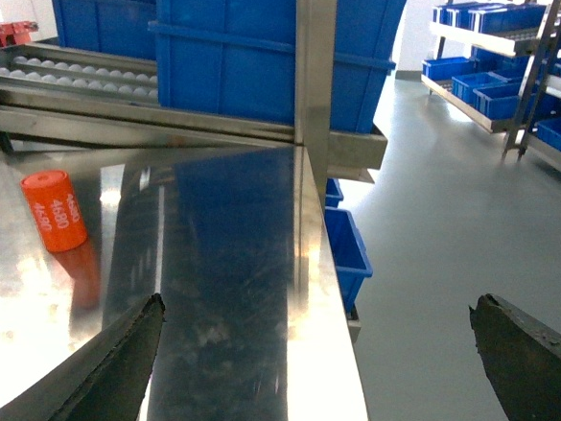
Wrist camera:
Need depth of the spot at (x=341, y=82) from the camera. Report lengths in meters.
roughly 0.768 m
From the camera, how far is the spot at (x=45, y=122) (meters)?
roughly 0.721 m
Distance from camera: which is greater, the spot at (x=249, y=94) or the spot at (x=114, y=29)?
the spot at (x=114, y=29)
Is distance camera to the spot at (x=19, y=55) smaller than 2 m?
yes
